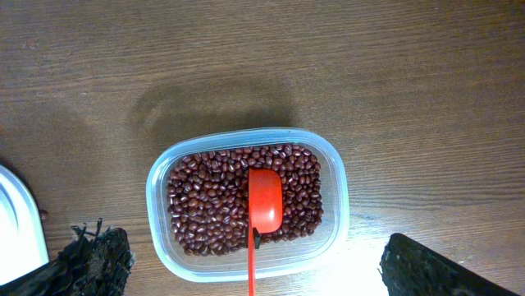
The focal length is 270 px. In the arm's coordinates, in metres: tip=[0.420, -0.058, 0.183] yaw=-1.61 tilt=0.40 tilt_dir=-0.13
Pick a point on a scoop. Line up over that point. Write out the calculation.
Scoop: pixel (265, 193)
Where the gripper would land: (254, 185)
Error right in the image ≈ 0.009 m
Error up in the image ≈ -0.007 m
Image right, in the arm's axes = (cos(yaw), sin(yaw)) = (cos(-1.61), sin(-1.61)) = (-0.039, -0.999)
Image up, in the arm's axes = (-sin(yaw), cos(yaw)) = (0.999, -0.039)
Move = error right × image right + error up × image up = 0.009 × (-0.039, -0.999) + (-0.007) × (0.999, -0.039) = (-0.007, -0.009) m
Goal = tip + move = (0.420, -0.058) + (-0.007, -0.009) = (0.413, -0.067) m
Distance to move = √((-0.007)² + (-0.009)²) = 0.011 m
Lined up before moving (within 0.02 m)? 0.011 < 0.02, so yes
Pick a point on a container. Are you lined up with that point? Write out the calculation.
Container: pixel (285, 257)
Where the gripper would land: (254, 185)
Error right in the image ≈ 0.026 m
Error up in the image ≈ -0.062 m
Image right, in the arm's axes = (cos(yaw), sin(yaw)) = (cos(-1.61), sin(-1.61)) = (-0.039, -0.999)
Image up, in the arm's axes = (-sin(yaw), cos(yaw)) = (0.999, -0.039)
Move = error right × image right + error up × image up = 0.026 × (-0.039, -0.999) + (-0.062) × (0.999, -0.039) = (-0.063, -0.024) m
Goal = tip + move = (0.420, -0.058) + (-0.063, -0.024) = (0.357, -0.082) m
Distance to move = √((-0.063)² + (-0.024)²) = 0.067 m
Lined up (within 0.02 m)? 0.067 ≥ 0.02, so no
